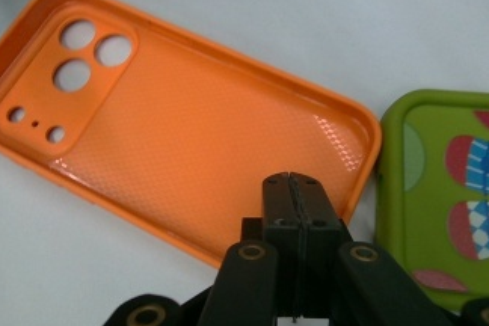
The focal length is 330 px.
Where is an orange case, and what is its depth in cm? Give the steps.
Pixel: (186, 121)
Opposite edges: (127, 219), (204, 39)
Apparent size = √((204 − 127)² + (219 − 39)²) = 196 px
True size ≈ 7.8 cm
Depth = focal length × true size ÷ apparent size = 330 × 7.8 ÷ 196 = 13.1 cm
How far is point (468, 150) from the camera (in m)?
0.113
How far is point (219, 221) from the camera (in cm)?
12.0
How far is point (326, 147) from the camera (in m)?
0.125
